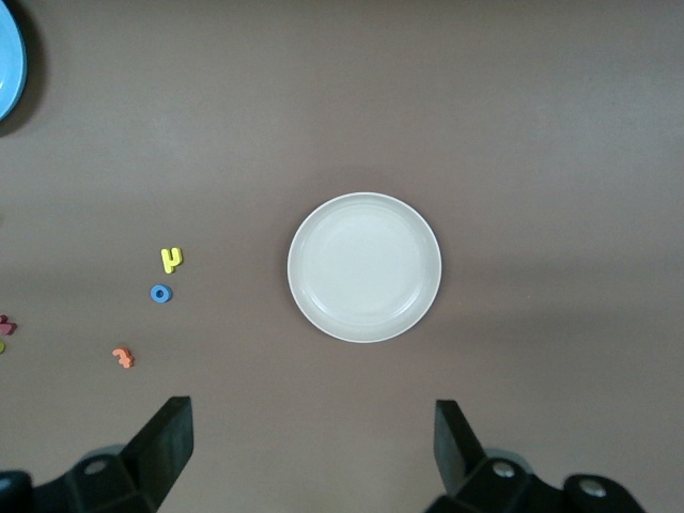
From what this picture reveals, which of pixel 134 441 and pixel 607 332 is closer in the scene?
pixel 134 441

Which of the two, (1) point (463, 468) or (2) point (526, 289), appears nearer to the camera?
(1) point (463, 468)

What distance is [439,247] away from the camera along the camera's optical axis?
0.551 meters

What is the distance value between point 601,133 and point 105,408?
2.579 ft

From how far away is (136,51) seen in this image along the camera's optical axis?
0.522 meters

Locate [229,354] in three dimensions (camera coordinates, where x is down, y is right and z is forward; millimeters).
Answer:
(137, -164, 587)

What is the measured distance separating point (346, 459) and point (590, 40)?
64.8 cm

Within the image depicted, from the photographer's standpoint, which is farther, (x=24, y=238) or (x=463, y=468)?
(x=24, y=238)

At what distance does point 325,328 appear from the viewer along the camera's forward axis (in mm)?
556

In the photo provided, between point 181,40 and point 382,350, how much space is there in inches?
19.02

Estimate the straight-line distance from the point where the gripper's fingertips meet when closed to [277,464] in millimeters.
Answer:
522

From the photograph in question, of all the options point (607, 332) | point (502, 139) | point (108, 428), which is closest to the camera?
point (502, 139)

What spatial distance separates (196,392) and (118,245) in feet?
0.775

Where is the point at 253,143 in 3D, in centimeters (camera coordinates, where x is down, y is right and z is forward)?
(-14.9, -11.8, 53.6)

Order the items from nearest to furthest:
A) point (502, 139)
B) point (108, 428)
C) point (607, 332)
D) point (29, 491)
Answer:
point (29, 491) → point (502, 139) → point (607, 332) → point (108, 428)

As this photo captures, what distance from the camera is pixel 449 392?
0.585 m

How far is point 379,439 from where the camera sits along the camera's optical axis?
601 millimetres

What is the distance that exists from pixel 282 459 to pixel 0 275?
1.577 ft

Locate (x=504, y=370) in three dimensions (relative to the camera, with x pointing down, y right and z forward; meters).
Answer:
(0.157, 0.225, 0.577)

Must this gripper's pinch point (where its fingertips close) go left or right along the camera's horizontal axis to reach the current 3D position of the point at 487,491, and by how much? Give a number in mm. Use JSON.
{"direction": "right", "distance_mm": 44}

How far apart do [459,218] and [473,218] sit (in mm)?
20

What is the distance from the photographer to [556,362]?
57.3cm

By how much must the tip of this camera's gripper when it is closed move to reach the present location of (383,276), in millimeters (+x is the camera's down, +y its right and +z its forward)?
(-35, 62, 392)

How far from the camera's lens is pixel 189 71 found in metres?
0.523

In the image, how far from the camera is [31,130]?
54.3 centimetres

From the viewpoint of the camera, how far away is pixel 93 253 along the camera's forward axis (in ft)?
1.863

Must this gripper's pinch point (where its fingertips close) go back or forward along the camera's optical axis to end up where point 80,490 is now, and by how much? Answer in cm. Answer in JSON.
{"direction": "back", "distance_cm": 6.6}
